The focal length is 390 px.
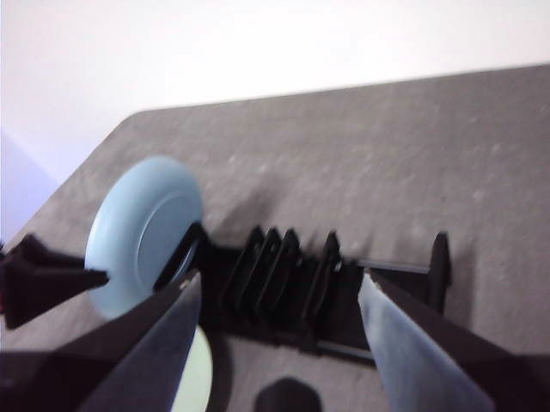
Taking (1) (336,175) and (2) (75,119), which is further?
(2) (75,119)

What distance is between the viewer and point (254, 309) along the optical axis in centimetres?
39.5

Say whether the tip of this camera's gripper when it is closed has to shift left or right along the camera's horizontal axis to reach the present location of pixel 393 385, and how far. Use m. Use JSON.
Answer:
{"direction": "right", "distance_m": 0.030}

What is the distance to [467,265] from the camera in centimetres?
42.2

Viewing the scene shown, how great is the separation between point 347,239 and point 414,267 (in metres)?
0.10

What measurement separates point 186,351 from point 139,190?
0.31 meters

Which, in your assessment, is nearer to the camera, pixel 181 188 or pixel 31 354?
pixel 31 354

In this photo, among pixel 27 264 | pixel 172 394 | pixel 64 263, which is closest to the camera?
pixel 172 394

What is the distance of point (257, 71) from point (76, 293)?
0.60 metres

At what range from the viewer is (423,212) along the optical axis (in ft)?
1.61

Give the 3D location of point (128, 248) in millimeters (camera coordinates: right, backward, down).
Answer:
(-153, -387, 44)

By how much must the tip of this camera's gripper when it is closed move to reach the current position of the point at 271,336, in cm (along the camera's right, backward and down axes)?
(-1.2, -29.6, 11.3)

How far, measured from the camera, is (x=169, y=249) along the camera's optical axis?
1.538ft

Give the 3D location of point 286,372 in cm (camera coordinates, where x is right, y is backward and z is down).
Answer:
(0.5, -40.9, 17.7)

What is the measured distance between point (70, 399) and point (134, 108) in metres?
1.06

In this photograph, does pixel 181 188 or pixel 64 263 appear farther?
pixel 181 188

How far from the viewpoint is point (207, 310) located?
481 mm

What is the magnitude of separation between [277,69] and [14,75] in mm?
790

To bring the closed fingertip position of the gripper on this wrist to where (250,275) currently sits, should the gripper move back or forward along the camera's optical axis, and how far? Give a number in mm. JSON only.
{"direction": "forward", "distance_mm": 288}

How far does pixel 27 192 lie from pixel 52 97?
478mm

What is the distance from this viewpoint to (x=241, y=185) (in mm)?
654

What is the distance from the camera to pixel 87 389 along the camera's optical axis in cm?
6.7

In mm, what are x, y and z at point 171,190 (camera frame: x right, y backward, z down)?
(-125, -440, -16)

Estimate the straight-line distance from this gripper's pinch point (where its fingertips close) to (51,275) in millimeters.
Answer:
291

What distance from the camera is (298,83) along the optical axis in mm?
799

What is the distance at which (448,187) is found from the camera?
502mm

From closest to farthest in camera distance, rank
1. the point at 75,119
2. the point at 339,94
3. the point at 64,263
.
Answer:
the point at 64,263 < the point at 339,94 < the point at 75,119
